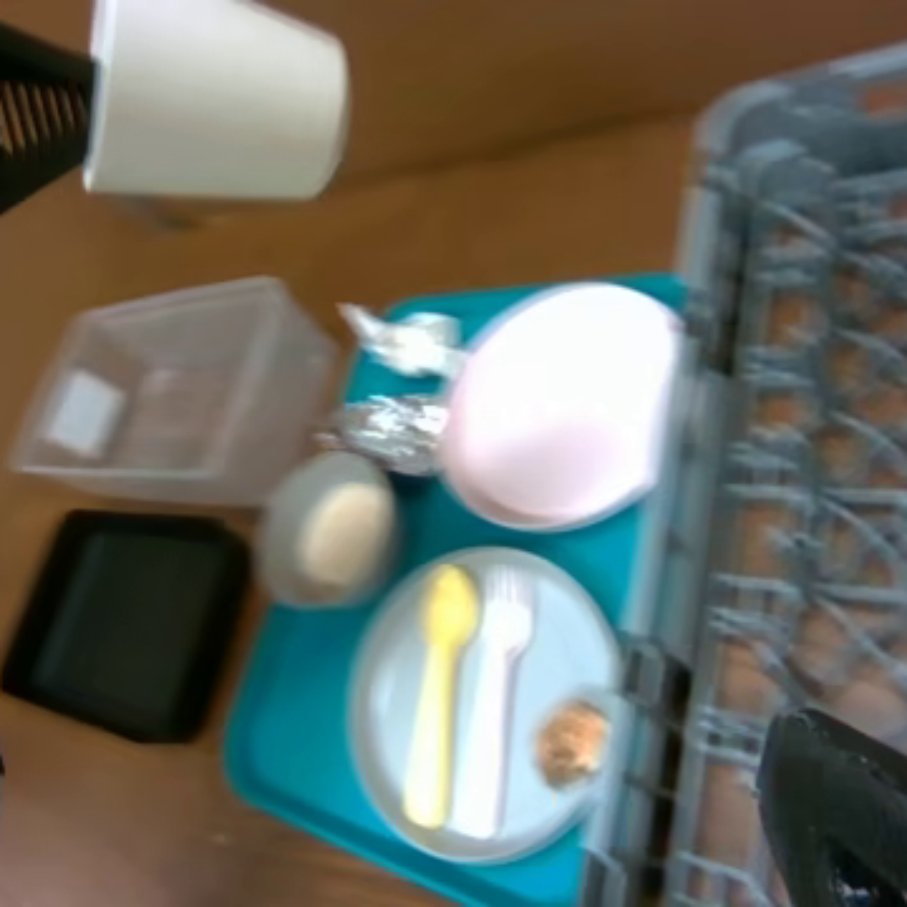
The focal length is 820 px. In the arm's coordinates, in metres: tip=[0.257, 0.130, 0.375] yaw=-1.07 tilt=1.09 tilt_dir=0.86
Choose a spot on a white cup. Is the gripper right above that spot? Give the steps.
White cup: at (220, 91)
Spot straight below the gripper: (854, 894)
Offset right in the image ~ -0.083 m
Offset up in the image ~ 0.222 m
Image right, in the arm's axes = (cos(yaw), sin(yaw)) = (cos(-1.07), sin(-1.07)) = (0.480, -0.877)
Image up, in the arm's axes = (-sin(yaw), cos(yaw)) = (0.877, 0.480)
Move = offset right * image right + offset up * image up = -0.083 * (0.480, -0.877) + 0.222 * (0.877, 0.480) = (0.155, 0.179) m
Goal = tip + move = (0.257, 0.130) + (0.155, 0.179) = (0.412, 0.309) m
Length of the move = sqrt(0.155**2 + 0.179**2) = 0.237 m
Lined up (within 0.02 m)? 0.237 >= 0.02, so no
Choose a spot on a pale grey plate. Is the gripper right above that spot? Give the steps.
Pale grey plate: at (568, 663)
Spot straight below the gripper: (854, 894)
Offset right in the image ~ -0.123 m
Offset up in the image ~ 0.127 m
Image right, in the arm's axes = (cos(yaw), sin(yaw)) = (cos(-1.07), sin(-1.07)) = (0.480, -0.877)
Image up, in the arm's axes = (-sin(yaw), cos(yaw)) = (0.877, 0.480)
Move = offset right * image right + offset up * image up = -0.123 * (0.480, -0.877) + 0.127 * (0.877, 0.480) = (0.052, 0.169) m
Goal = tip + move = (0.257, 0.130) + (0.052, 0.169) = (0.309, 0.299) m
Length of the move = sqrt(0.052**2 + 0.169**2) = 0.177 m
Lined up (within 0.02 m)? 0.177 >= 0.02, so no
